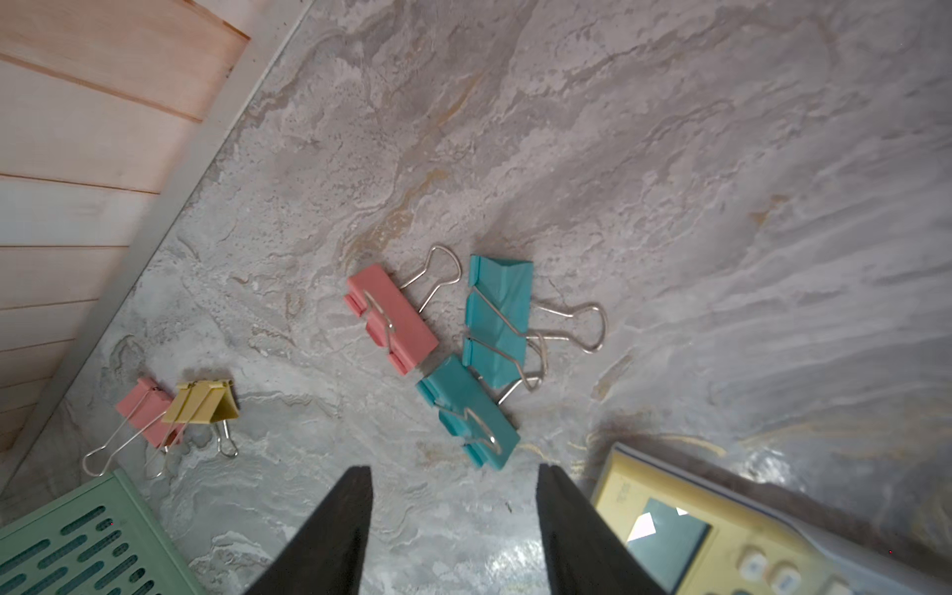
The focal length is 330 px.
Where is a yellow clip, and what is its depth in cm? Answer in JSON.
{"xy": [203, 403], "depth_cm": 22.5}
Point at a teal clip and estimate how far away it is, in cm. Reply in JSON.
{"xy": [471, 416], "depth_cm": 15.7}
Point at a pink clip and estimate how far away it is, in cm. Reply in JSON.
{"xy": [147, 401], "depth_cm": 25.5}
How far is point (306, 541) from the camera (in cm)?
6.7
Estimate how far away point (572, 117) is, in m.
0.135
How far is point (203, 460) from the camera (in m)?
0.260
